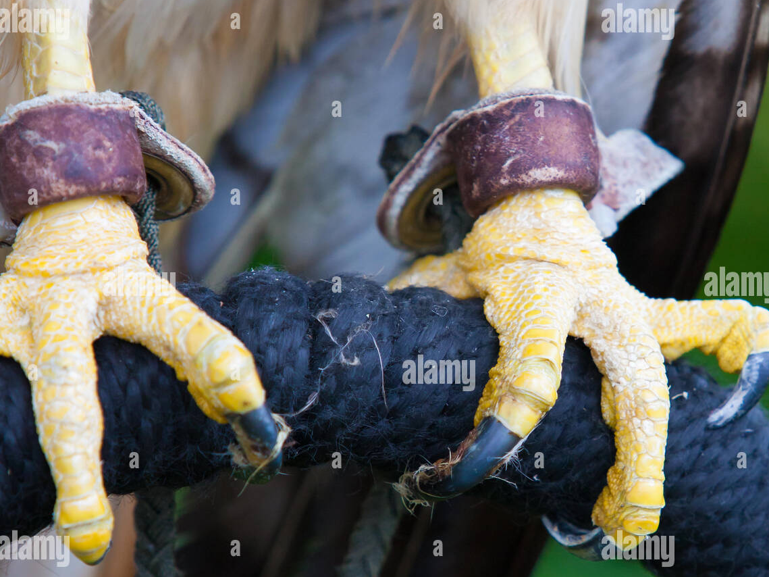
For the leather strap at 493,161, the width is 1.5 cm.
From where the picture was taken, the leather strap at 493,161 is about 22.2 cm away.
